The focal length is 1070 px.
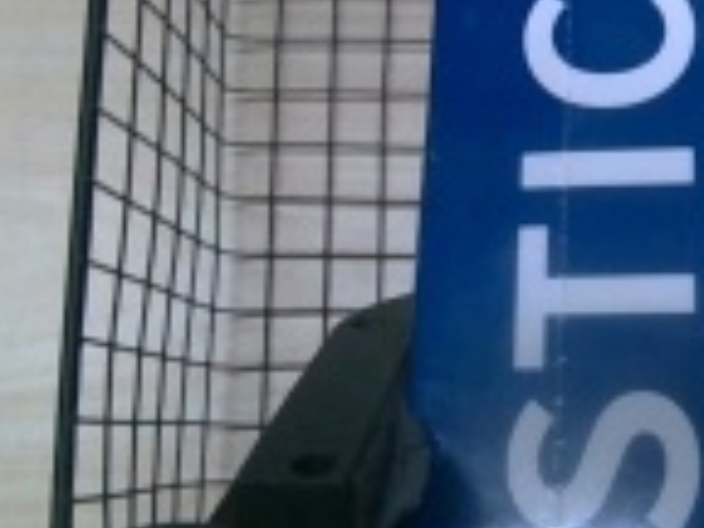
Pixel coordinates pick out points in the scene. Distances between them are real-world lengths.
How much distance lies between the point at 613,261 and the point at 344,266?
0.18 m

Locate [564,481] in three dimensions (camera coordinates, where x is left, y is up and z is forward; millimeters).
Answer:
(-15, -16, 75)

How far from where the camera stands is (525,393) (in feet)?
0.26

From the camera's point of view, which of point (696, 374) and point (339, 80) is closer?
point (696, 374)

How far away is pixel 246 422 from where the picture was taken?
0.830ft

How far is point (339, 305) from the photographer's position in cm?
25.5

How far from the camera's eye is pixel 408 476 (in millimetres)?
78

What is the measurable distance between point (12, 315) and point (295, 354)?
0.216 ft

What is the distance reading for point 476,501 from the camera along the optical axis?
77 millimetres

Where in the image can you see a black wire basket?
[217, 85]

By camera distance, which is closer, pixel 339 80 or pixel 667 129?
pixel 667 129

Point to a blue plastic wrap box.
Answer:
(691, 325)

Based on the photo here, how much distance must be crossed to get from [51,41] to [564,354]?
225 millimetres

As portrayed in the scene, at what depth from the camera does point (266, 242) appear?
0.851 ft

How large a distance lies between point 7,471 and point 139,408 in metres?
0.03

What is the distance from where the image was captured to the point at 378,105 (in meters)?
0.26

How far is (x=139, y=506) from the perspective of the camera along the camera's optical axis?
0.25 meters

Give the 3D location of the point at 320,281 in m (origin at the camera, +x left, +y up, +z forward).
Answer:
(0.006, -0.004, 0.256)
